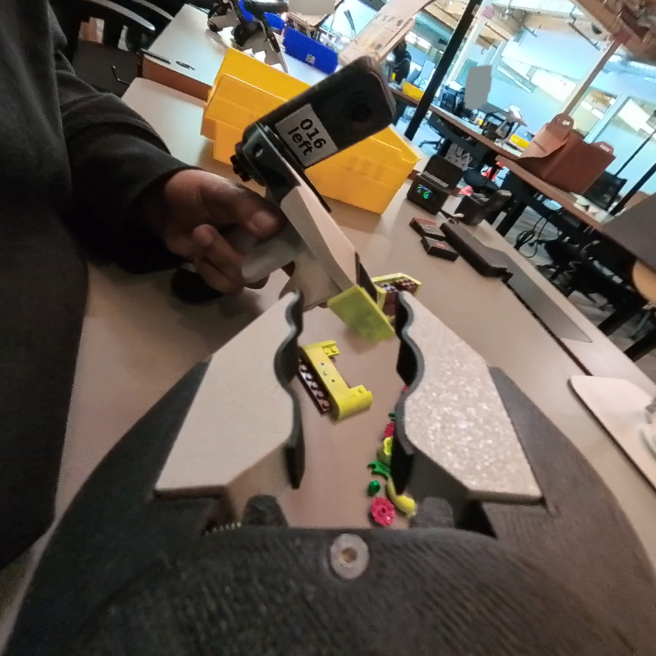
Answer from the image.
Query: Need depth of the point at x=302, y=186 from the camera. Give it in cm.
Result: 17.0 cm.
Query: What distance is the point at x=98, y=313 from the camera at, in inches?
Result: 8.9 in.
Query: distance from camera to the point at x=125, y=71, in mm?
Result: 1007 mm.
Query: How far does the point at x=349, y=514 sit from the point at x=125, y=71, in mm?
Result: 1313 mm.
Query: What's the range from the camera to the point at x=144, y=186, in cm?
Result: 23.6 cm.
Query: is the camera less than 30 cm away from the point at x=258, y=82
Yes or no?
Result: No.
